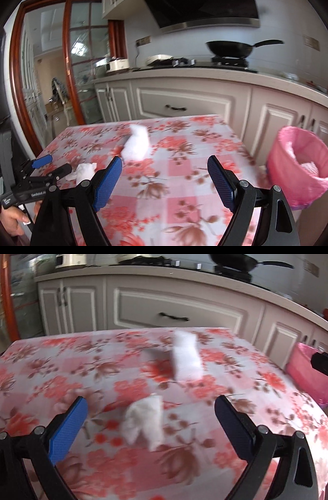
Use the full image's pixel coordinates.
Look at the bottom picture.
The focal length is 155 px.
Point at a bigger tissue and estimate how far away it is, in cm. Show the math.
Pixel: (185, 356)
Opposite edges: (181, 330), (190, 381)
Span in the image = sqrt((190 - 181)^2 + (381 - 330)^2) = 52 px
Physical span ≈ 10.4 cm
Depth = focal length * physical span / span in the image = 155 * 10.4 / 52 = 31.0 cm
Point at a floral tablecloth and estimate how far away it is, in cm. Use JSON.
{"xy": [34, 380], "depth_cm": 23.9}
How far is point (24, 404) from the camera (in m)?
0.185
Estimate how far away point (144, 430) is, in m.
0.158
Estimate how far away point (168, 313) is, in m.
0.657
